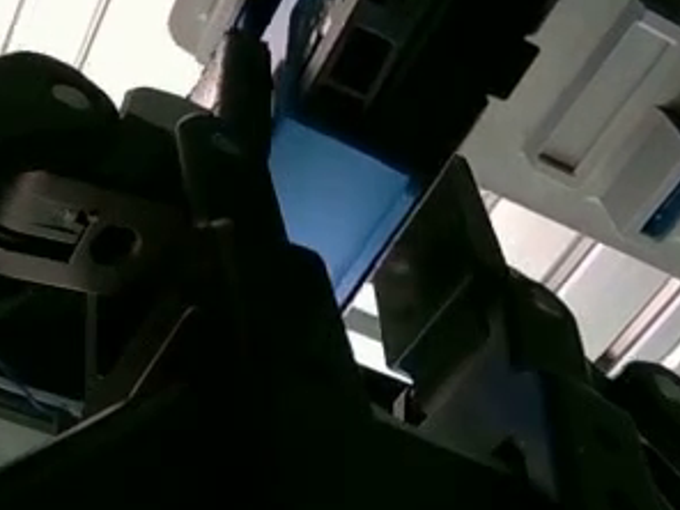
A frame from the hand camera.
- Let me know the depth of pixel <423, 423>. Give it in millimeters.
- 119 millimeters
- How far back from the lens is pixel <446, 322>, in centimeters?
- 12.5 centimeters
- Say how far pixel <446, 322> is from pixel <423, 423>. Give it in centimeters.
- 1.4 centimeters
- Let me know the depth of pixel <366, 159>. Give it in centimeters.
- 12.1 centimeters
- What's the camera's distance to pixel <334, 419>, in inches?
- 3.0 inches
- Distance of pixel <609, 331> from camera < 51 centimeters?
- yes
